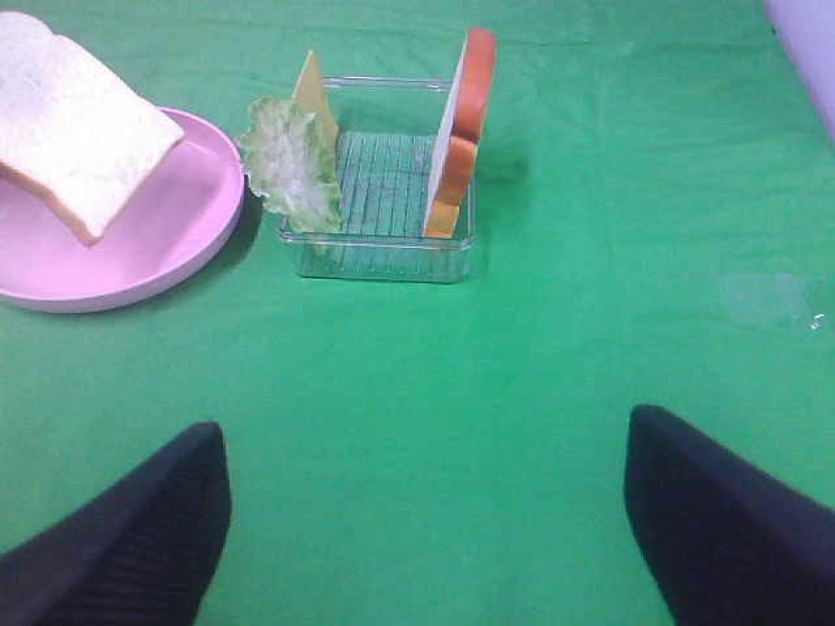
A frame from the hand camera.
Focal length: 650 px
Nudging the bread slice near (82, 140) sideways with fingers on its left side in the camera's view: away from the gripper or toward the gripper?
(A) toward the gripper
(B) away from the gripper

A

After the wrist spins the camera 360 degrees about its viewing axis, where does the bread slice near (82, 140) appear, left or right?
(A) left
(B) right

A

